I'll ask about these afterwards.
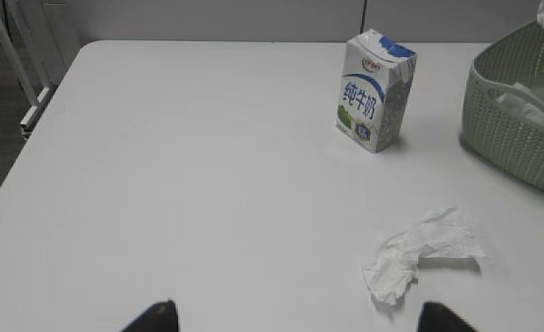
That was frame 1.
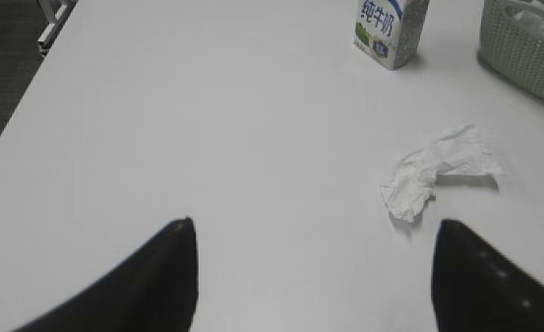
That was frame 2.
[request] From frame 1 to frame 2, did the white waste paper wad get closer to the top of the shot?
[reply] yes
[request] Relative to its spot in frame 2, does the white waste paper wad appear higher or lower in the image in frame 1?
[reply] lower
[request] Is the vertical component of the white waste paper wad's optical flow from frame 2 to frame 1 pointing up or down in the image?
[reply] down
